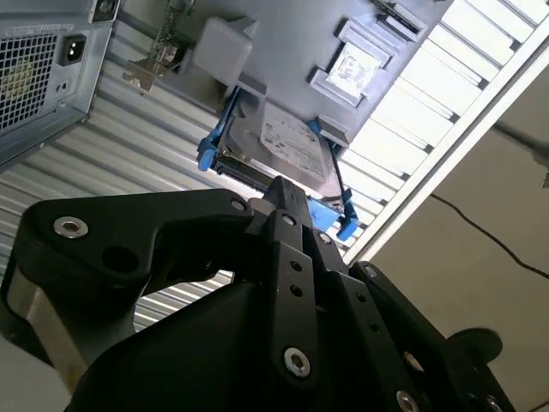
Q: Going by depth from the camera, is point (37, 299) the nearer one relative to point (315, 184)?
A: Yes.
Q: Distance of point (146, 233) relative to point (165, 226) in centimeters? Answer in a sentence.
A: The actual distance between point (165, 226) and point (146, 233) is close to 0.6 cm.
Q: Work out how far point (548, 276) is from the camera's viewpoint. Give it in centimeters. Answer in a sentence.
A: The camera is separated from point (548, 276) by 153.1 cm.
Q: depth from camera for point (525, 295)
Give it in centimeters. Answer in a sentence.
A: Measured from the camera, point (525, 295) is 160.0 cm away.
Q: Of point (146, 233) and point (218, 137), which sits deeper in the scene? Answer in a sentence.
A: Depth comparison of point (146, 233) and point (218, 137): the farther is point (218, 137).
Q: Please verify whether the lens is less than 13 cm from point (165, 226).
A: Yes.
